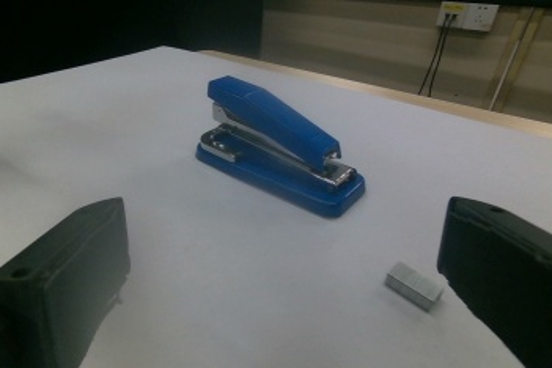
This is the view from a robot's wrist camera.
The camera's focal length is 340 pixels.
Let's figure out how wide the block @ x=414, y=285 is.

approximately 1.4 cm

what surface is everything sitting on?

a white tabletop

The block @ x=414, y=285 — depth?

approximately 16.7 cm

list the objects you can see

blue stapler, small grey block, gripper fingers, wall socket with cables

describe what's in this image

A blue stapler and a small grey block sit on a white surface between two dark gripper fingers, with a wall socket and cables in the background.

